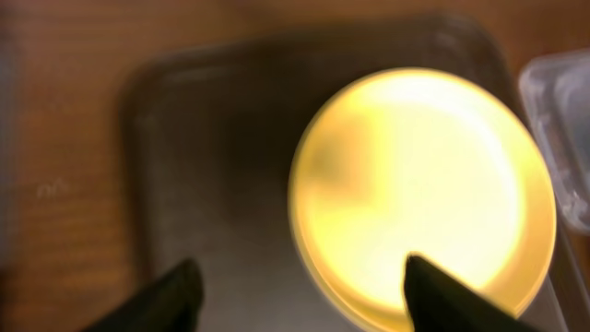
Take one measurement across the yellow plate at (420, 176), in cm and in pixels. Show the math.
Real span ≈ 18.6 cm
Edges: (291, 215), (548, 180)
Span in the image = √((548 - 291)² + (215 - 180)²) = 259 px
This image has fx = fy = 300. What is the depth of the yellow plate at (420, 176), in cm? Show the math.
Distance from the camera = focal length · real span / span in the image = 300 · 18.6 / 259 = 21.5 cm
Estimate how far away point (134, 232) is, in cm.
20.8
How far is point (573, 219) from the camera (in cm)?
22.7
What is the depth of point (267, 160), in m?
0.222
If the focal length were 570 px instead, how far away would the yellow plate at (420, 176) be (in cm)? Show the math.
Distance from the camera = focal length · real span / span in the image = 570 · 18.6 / 259 = 40.9 cm
